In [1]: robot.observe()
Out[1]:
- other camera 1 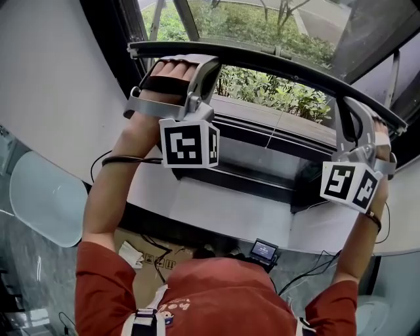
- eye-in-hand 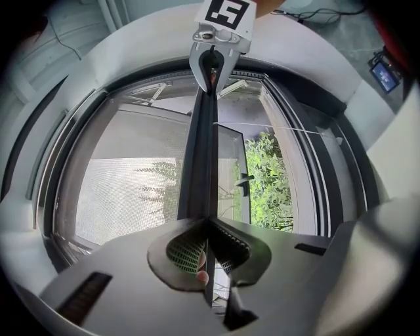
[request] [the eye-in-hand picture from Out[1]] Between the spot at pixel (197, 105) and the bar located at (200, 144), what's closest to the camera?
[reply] the bar located at (200, 144)
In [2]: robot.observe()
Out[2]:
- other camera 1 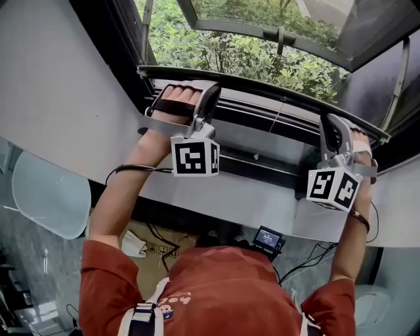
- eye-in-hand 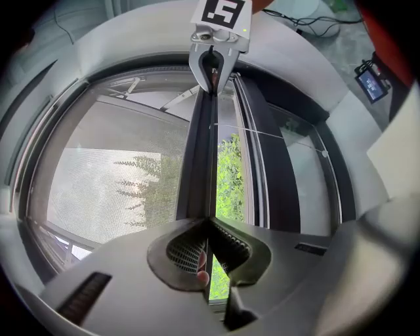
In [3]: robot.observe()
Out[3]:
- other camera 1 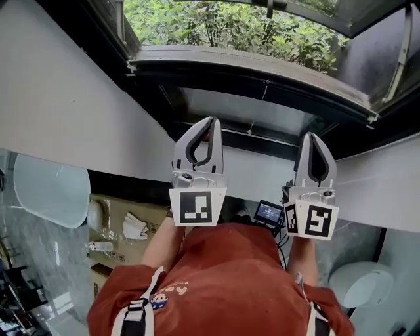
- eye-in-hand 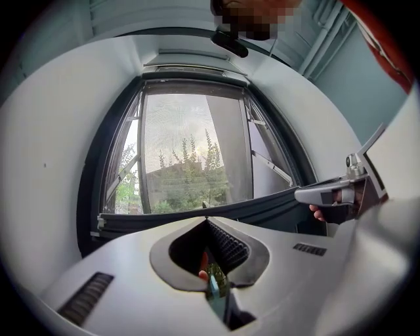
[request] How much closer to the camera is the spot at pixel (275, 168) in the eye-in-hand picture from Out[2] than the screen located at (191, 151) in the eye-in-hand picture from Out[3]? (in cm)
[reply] 42.9 centimeters
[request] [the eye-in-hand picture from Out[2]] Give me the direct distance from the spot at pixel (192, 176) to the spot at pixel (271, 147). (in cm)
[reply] approx. 15.4 centimeters
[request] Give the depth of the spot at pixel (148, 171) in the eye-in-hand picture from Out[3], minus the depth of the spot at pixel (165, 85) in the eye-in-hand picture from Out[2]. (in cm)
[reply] 15.6 centimeters
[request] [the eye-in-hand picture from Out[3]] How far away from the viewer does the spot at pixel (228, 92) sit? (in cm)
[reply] approx. 59.6 centimeters
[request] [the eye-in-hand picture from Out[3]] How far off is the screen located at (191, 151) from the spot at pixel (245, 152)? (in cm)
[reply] approx. 36.3 centimeters
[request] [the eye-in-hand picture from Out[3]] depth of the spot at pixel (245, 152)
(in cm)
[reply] approx. 65.6 centimeters
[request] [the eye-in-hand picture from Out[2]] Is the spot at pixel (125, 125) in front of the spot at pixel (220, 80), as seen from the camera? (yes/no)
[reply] no
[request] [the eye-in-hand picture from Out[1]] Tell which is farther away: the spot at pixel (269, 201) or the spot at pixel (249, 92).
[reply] the spot at pixel (269, 201)
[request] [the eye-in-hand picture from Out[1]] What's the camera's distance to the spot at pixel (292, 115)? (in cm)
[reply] approx. 19.2 centimeters
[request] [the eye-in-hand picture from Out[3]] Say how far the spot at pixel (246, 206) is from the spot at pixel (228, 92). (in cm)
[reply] approx. 71.5 centimeters
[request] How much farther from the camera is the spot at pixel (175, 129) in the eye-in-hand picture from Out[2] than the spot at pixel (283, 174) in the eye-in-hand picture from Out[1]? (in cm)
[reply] 16.9 centimeters
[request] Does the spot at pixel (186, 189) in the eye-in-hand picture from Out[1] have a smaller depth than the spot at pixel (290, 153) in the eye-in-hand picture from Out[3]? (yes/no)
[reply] yes
